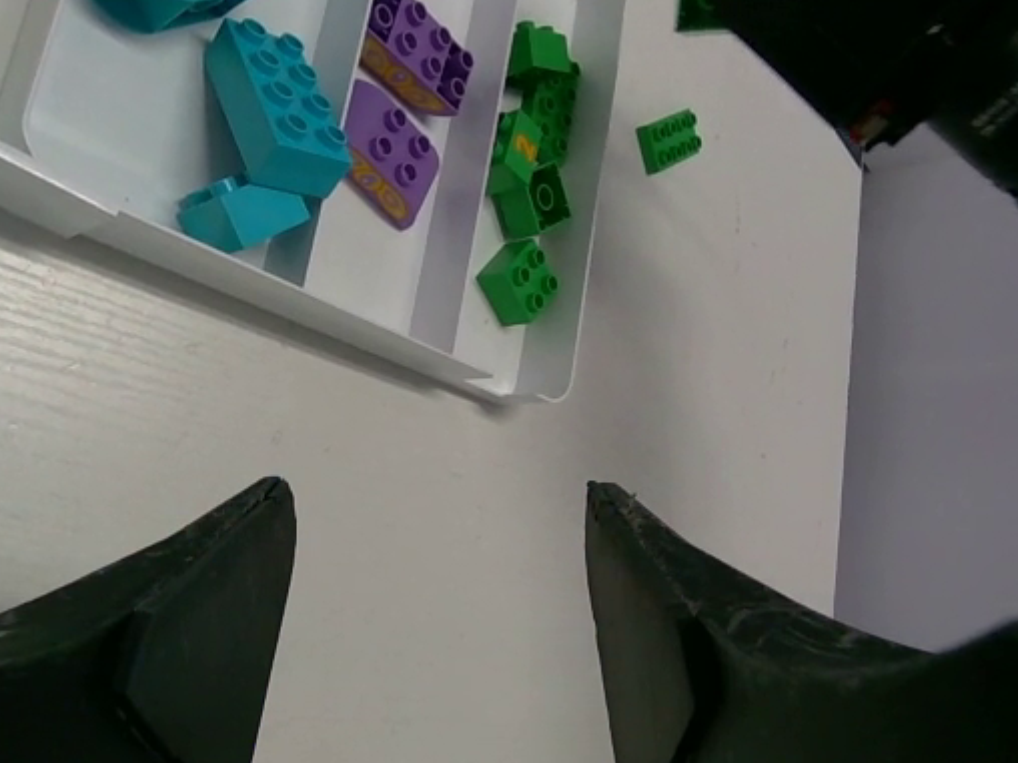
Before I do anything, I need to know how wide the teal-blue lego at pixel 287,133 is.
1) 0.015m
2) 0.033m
2
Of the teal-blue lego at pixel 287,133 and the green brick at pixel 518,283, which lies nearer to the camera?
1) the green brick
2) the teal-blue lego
2
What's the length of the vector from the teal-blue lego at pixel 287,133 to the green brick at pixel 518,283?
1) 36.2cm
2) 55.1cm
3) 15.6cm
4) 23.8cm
3
